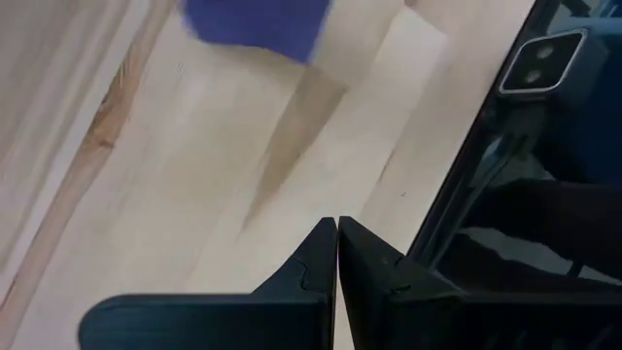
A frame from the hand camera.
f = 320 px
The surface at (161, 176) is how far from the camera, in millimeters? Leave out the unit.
191
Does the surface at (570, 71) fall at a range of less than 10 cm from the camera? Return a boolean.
False
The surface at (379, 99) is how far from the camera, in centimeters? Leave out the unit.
22.0
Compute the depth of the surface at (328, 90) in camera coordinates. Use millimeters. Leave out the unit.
210
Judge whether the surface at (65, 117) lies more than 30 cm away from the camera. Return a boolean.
False
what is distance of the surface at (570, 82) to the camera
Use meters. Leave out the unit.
0.193
